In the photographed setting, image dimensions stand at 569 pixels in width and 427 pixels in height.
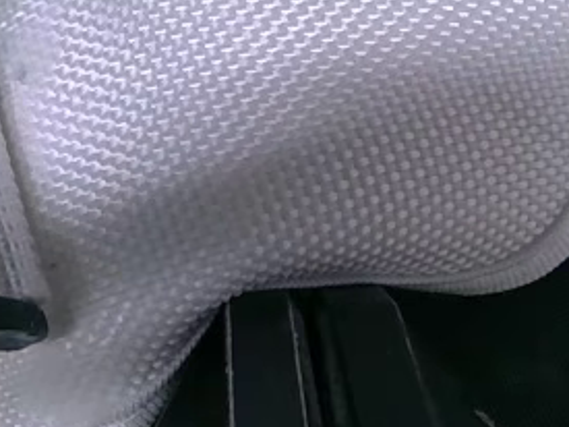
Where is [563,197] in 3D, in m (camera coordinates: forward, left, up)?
(0.091, -0.031, 0.002)

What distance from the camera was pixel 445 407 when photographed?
0.070 m

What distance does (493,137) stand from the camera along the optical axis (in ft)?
0.284

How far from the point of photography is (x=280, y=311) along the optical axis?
0.254 ft

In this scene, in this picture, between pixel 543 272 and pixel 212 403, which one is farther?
pixel 543 272

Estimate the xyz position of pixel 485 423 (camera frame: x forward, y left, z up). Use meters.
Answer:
(0.068, -0.017, -0.018)

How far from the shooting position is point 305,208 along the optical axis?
8.1cm

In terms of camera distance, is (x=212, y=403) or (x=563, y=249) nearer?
(x=212, y=403)

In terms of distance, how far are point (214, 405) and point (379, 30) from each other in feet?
0.135

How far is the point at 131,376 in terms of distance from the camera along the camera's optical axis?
0.079 metres

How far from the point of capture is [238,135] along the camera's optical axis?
0.079 m

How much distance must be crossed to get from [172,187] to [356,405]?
2.8cm

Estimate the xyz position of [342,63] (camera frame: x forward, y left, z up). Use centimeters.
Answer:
(8.2, -0.6, 1.5)

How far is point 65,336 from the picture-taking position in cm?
8.0

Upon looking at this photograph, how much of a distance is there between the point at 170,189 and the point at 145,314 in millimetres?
13

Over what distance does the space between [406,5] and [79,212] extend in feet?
0.130

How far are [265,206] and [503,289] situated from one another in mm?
31

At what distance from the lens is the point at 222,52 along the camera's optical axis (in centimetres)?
8.1

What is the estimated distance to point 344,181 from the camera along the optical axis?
0.268ft
